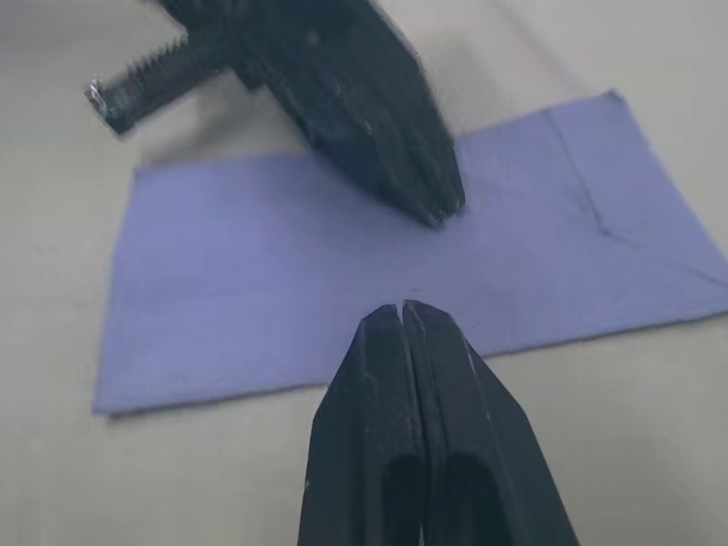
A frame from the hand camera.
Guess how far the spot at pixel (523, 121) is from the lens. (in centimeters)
15.4 cm
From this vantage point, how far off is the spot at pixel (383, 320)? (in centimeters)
8.0 cm
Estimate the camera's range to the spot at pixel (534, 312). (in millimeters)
112 mm
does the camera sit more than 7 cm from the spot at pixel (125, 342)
Yes
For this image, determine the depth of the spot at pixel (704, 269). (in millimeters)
118 mm
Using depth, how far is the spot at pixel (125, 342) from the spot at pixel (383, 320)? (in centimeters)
7.5 cm
